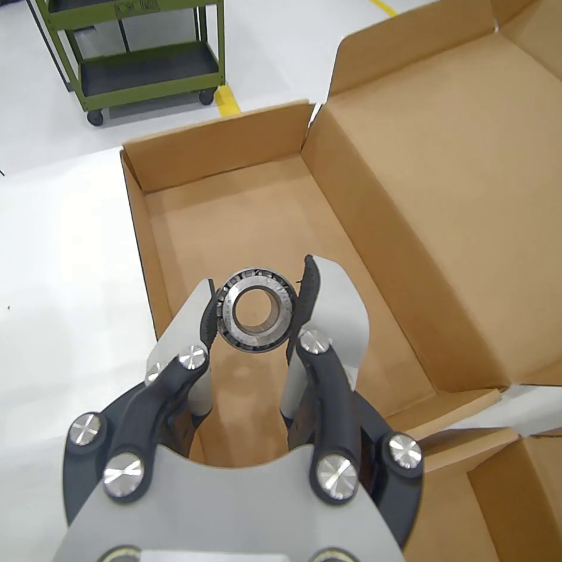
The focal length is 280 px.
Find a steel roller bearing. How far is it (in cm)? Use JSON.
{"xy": [259, 338], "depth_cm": 12.0}
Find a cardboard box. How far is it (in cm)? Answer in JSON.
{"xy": [462, 171], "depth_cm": 22.6}
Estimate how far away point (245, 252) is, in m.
0.293
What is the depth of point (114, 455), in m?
0.061
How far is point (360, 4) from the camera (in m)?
1.759
